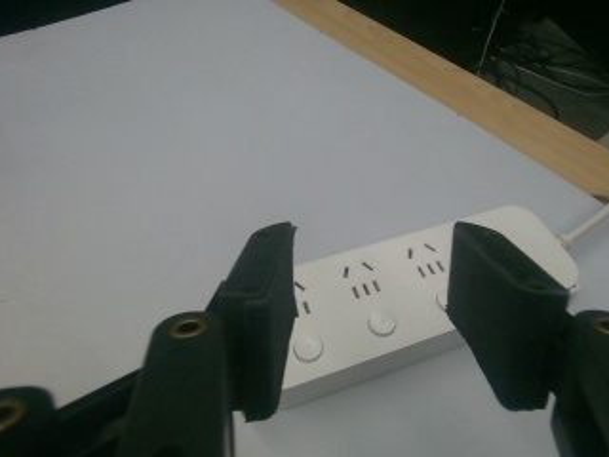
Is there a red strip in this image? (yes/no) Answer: No
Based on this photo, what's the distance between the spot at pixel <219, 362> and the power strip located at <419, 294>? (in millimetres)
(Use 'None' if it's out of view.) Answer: 190
